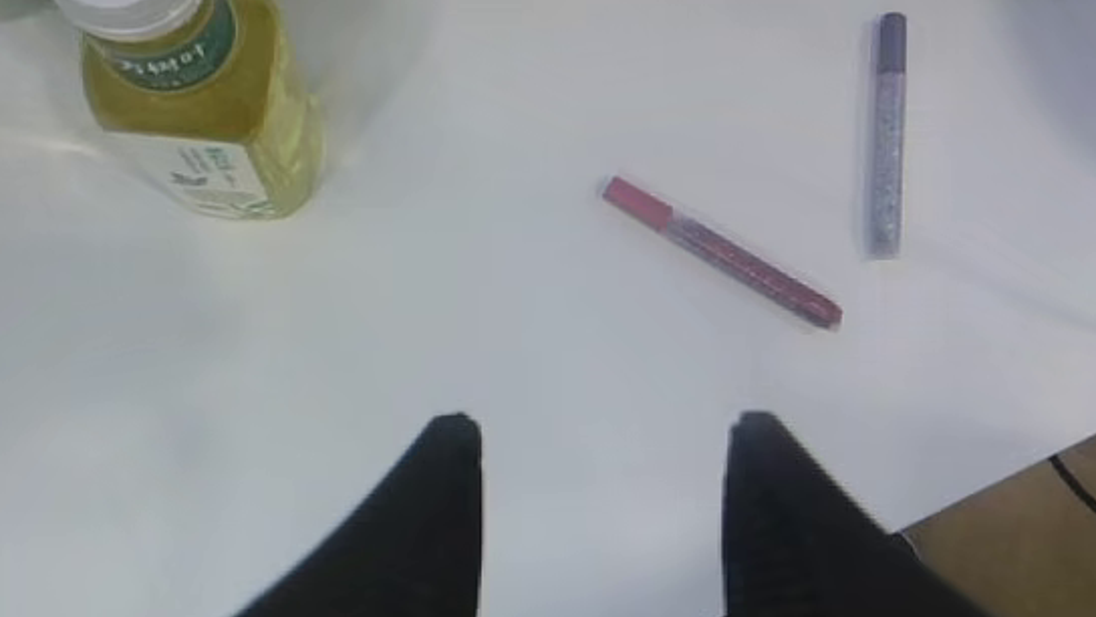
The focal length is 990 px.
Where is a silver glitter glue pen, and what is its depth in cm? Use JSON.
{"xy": [893, 37], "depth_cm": 51.6}
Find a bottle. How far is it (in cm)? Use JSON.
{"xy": [194, 87], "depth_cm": 31.6}
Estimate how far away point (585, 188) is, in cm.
48.3
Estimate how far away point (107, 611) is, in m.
0.412
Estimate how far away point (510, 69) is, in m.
0.491
